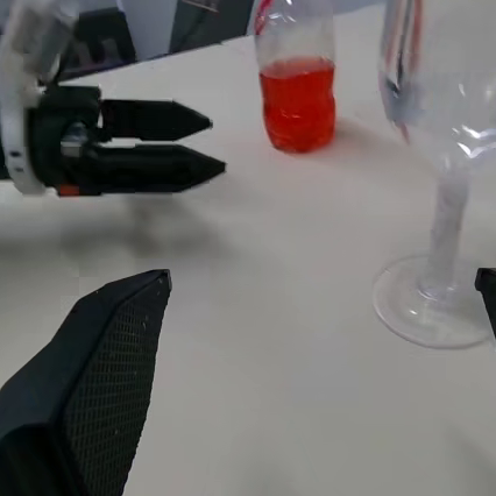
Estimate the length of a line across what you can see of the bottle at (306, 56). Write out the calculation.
True span ≈ 6.4 cm
Opposite edges: (257, 56), (334, 56)
Apparent span = 334 − 257 = 77 px
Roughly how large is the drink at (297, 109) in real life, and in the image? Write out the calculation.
True span ≈ 7.9 cm
Opposite edges: (297, 57), (297, 151)
Apparent span = 151 − 57 = 94 px
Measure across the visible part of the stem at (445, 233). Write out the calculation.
True span ≈ 1.2 cm
Opposite edges: (432, 231), (459, 236)
Apparent span = √((459 − 432)² + (236 − 231)²) = 27 px
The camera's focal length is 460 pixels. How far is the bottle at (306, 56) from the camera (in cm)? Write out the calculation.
Distance from the camera = focal length × true span ÷ apparent span = 460 × 6.4 ÷ 77 = 38.2 cm
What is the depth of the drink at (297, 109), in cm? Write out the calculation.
Distance from the camera = focal length × true span ÷ apparent span = 460 × 7.9 ÷ 94 = 38.7 cm
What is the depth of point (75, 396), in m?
0.059
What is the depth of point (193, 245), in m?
0.318
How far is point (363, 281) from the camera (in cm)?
27.1
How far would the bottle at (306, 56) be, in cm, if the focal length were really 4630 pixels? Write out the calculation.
Distance from the camera = focal length × true span ÷ apparent span = 4630 × 6.4 ÷ 77 = 384.8 cm
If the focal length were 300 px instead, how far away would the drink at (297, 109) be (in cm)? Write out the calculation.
Distance from the camera = focal length × true span ÷ apparent span = 300 × 7.9 ÷ 94 = 25.2 cm
